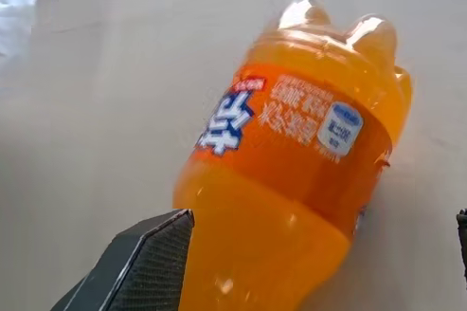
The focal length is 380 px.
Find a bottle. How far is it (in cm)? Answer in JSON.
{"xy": [279, 174], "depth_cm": 11.5}
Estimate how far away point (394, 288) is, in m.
0.127
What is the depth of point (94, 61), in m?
0.226
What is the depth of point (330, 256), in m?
0.120
